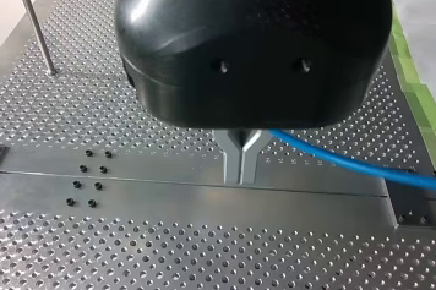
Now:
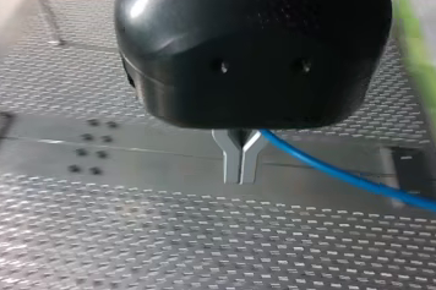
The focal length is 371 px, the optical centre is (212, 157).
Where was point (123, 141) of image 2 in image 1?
[120, 171]
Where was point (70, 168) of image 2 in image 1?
[66, 202]
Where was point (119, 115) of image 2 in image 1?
[115, 145]
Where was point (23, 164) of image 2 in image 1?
[18, 200]
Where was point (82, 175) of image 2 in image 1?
[79, 209]
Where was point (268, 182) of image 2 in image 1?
[267, 209]
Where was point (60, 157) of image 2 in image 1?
[55, 190]
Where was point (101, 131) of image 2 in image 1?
[97, 162]
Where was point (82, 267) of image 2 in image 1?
out of view
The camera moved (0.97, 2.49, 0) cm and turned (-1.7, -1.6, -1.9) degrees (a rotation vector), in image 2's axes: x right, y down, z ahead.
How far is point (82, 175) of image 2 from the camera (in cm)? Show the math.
Same point in image 1: (79, 209)
Lens distortion: small
Corrected for the turn = (79, 209) rotated by (1.7, 1.6, 1.9) degrees = (90, 193)
Disparity in y = 193 − 175 = 18 px
Pixels from centre = 193 − 157 = 36 px
Depth = (focal length × move down − pixels from centre × move ahead) ÷ disparity = (371 × 2.49 − 36 × 0) ÷ 18 = (923.79 − 0) ÷ 18 = 923.79 ÷ 18 = 51.3 cm
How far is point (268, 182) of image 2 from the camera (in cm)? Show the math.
Same point in image 1: (267, 209)
Lens distortion: small
Corrected for the turn = (267, 209) rotated by (1.7, 1.6, 1.9) degrees = (276, 200)
Disparity in y = 200 − 182 = 18 px
Pixels from centre = 200 − 157 = 43 px
Depth = (focal length × move down − pixels from centre × move ahead) ÷ disparity = (371 × 2.49 − 43 × 0) ÷ 18 = (923.79 − 0) ÷ 18 = 923.79 ÷ 18 = 51.3 cm
